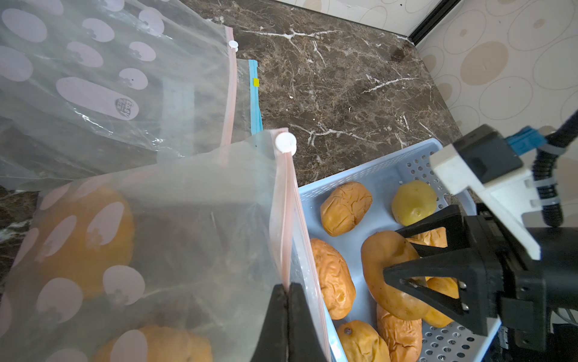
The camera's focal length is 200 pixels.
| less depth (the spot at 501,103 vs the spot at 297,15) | the spot at 297,15 |
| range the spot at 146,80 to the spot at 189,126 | 62 millimetres |
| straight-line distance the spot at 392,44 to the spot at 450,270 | 659 millimetres |
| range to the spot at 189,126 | 248 millimetres |
